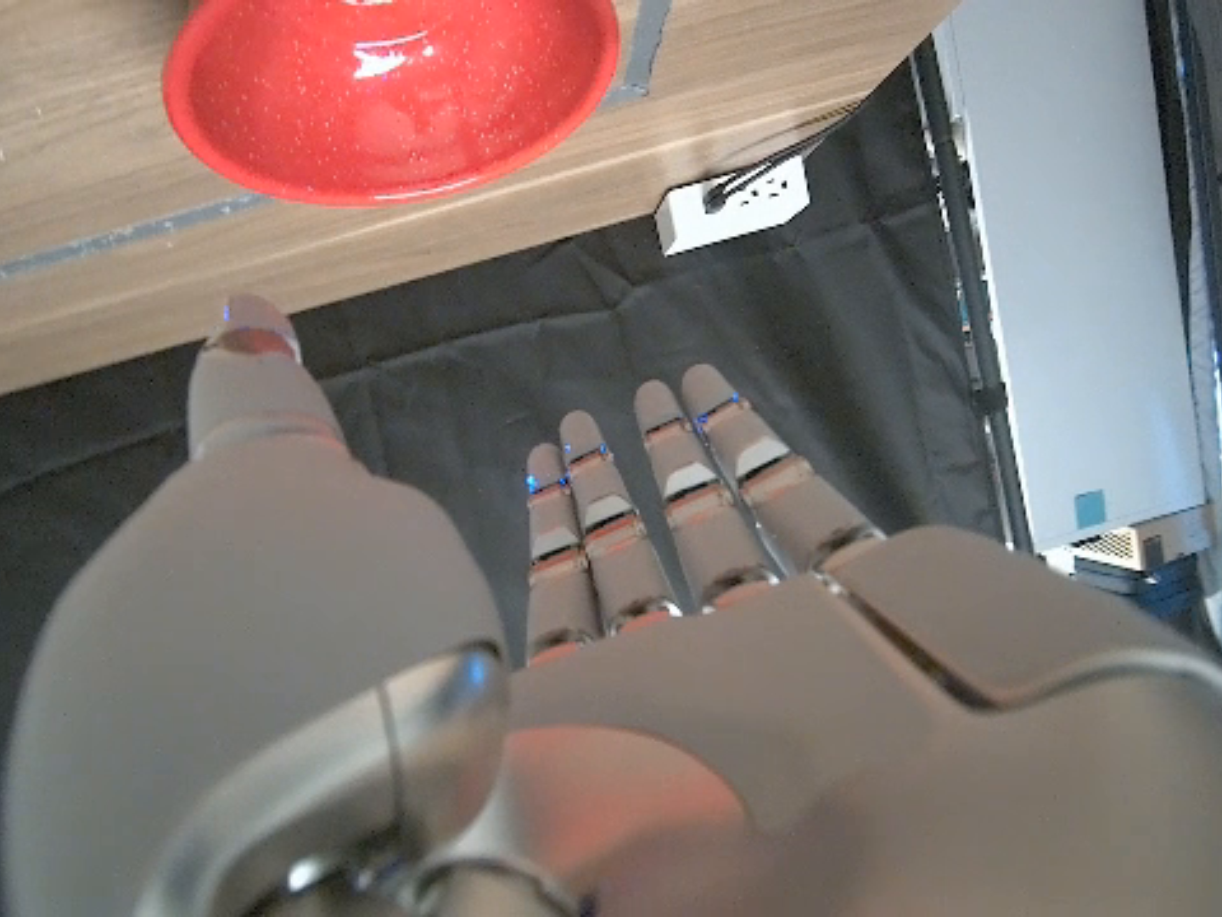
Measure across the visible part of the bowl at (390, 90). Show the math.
Physical size: about 15.6 cm
Edges: (164, 104), (599, 104)
Size in pixels = 599 - 164 = 435 px
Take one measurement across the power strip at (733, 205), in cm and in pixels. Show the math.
Physical size: about 14.0 cm
Edges: (658, 226), (805, 185)
Size in pixels = sqrt((805 - 658)^2 + (226 - 185)^2) = 153 px
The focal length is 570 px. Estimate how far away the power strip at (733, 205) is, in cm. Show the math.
Distance from the camera = focal length * physical size / size in pixels = 570 * 14.0 / 153 = 52.2 cm
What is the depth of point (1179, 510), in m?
1.246
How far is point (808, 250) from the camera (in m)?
0.604
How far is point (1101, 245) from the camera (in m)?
1.190
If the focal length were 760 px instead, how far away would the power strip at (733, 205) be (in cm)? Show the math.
Distance from the camera = focal length * physical size / size in pixels = 760 * 14.0 / 153 = 69.5 cm
